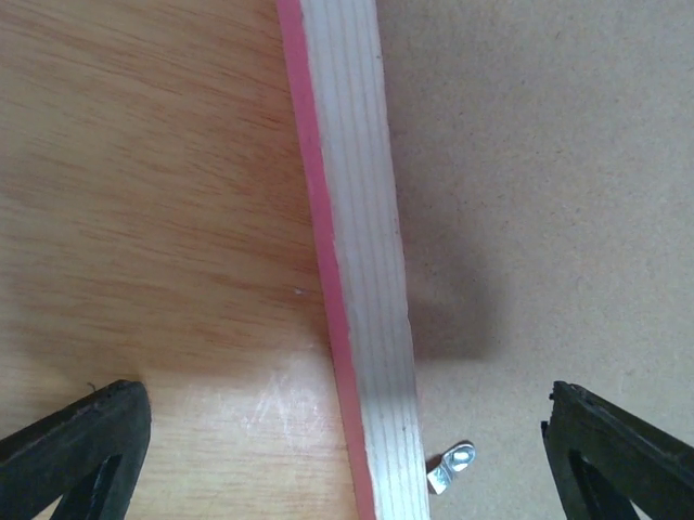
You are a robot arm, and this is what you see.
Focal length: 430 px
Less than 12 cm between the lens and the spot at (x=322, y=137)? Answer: Yes.
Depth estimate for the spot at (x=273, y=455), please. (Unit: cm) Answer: ~11.2 cm.
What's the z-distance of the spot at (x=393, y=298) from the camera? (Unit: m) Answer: ~0.097 m.
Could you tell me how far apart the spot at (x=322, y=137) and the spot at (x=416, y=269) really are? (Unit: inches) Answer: ~1.8 in.
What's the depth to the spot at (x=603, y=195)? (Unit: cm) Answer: ~12.4 cm.
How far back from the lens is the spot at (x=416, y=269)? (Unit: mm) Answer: ~112 mm.
